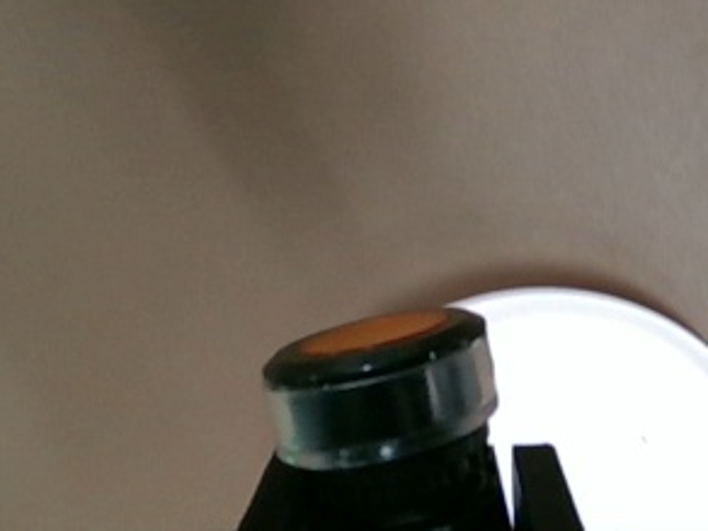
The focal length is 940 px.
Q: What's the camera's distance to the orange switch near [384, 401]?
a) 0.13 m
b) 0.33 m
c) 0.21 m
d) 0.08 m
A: a) 0.13 m
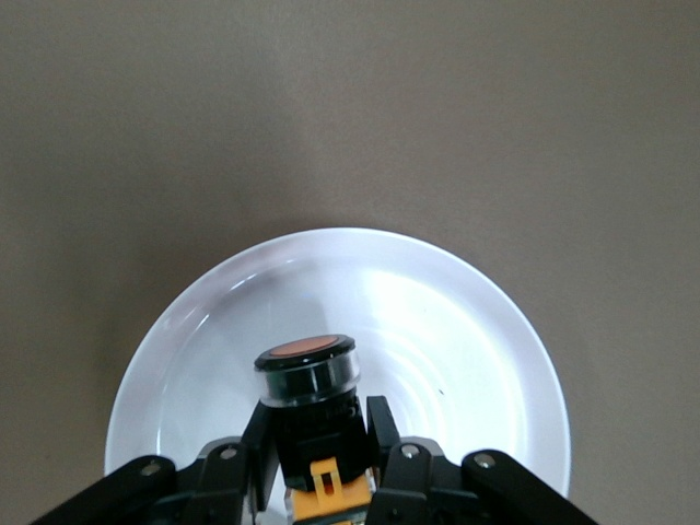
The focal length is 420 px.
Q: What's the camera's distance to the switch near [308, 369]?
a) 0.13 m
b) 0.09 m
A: a) 0.13 m
